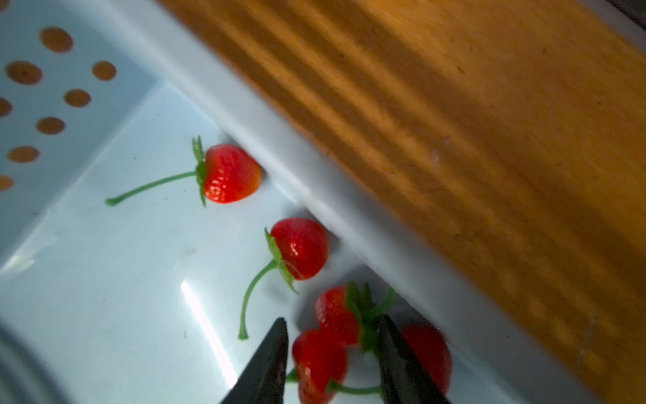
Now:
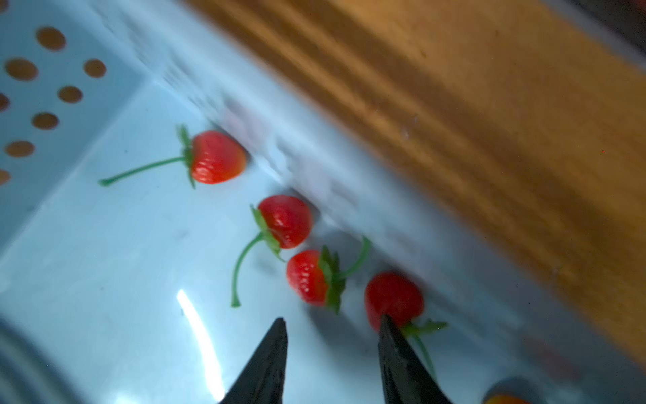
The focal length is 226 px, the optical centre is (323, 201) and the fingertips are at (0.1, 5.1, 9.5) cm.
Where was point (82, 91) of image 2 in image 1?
[90, 95]
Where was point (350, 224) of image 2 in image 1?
[374, 258]
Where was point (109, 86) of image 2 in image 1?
[119, 89]
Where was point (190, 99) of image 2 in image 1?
[203, 109]
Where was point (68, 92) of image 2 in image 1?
[75, 95]
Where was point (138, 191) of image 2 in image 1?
[146, 207]
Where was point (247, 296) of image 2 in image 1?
[255, 325]
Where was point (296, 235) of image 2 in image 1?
[313, 265]
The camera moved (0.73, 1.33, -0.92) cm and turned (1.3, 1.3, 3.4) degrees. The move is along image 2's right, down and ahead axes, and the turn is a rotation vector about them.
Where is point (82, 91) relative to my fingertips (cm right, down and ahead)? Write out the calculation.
Match in image 1: (90, 95)
Lens distortion: small
With the camera's turn undone = (90, 95) rotated by (-1.3, -1.3, -3.4) degrees = (76, 113)
Shift in y = 113 − 91 = 22 px
Pixels from centre = 113 − 201 = -88 px
Depth = (focal length × move down − pixels from centre × move ahead) / shift = (226 × 1.33 − (-88) × (-0.92)) / 22 = (300.58 − 80.96) / 22 = 219.62 / 22 = 10.0 cm
Right of the camera ≈ -10.7 cm
Down from the camera ≈ -4.5 cm
From the fingertips = (right, down, depth) − fingertips = (-10.7, -4.5, 10.0) − (0.1, 5.1, 9.5) = (-10.8, -9.6, 0.5) cm
Is that point where the fingertips would close? no
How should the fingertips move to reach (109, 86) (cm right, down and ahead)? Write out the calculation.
Match in image 1: (119, 89)
Lens distortion: small, but non-square pixels can throw off triangulation
Depth by eye ≈ 11.1 cm
Right of the camera ≈ -10.6 cm
Down from the camera ≈ -5.2 cm
From the fingertips = (right, down, depth) − fingertips = (-10.6, -5.2, 11.1) − (0.1, 5.1, 9.5) = (-10.7, -10.3, 1.6) cm
Is that point where the fingertips would close? no
